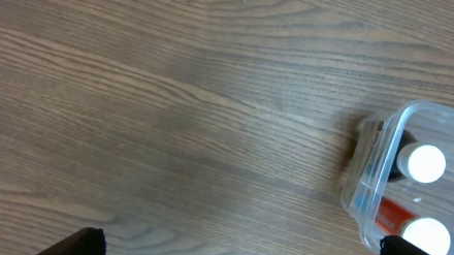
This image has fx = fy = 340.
[INFO] depth at the white cap at pixel (x=421, y=159): 25.7 cm.
[INFO] the white cap at pixel (x=421, y=159) breadth: 3.5 cm.
